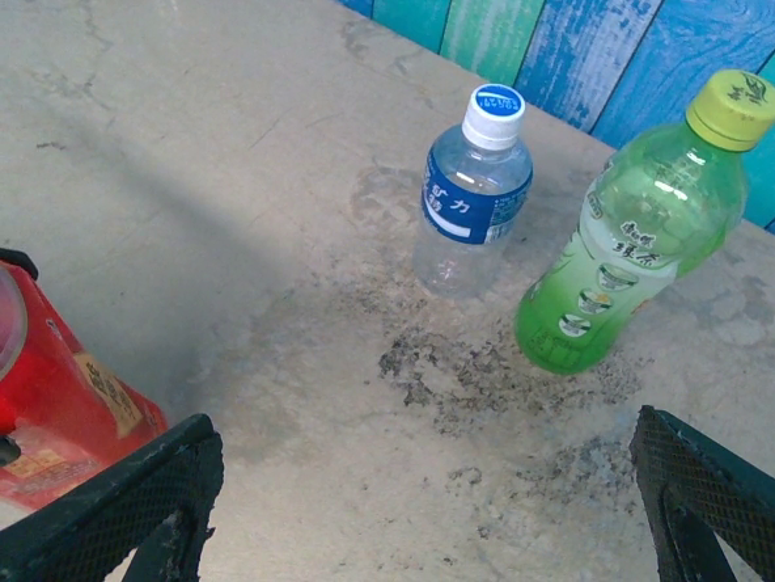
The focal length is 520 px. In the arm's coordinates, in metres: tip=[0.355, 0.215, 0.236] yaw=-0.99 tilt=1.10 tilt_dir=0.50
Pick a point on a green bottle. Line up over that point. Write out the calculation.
Green bottle: pixel (629, 248)
Spot straight below the gripper: (367, 561)
Error right in the image ≈ 0.108 m
Error up in the image ≈ 0.117 m
Image right, in the arm's axes = (cos(yaw), sin(yaw)) = (cos(-0.99), sin(-0.99)) = (0.549, -0.836)
Image up, in the arm's axes = (-sin(yaw), cos(yaw)) = (0.836, 0.549)
Move = error right × image right + error up × image up = 0.108 × (0.549, -0.836) + 0.117 × (0.836, 0.549) = (0.157, -0.026) m
Target = tip + move = (0.355, 0.215) + (0.157, -0.026) = (0.512, 0.189) m
Length of the move = √(0.157² + (-0.026)²) = 0.159 m
Lined up before moving (within 0.02 m)? 0.159 ≥ 0.02, so no
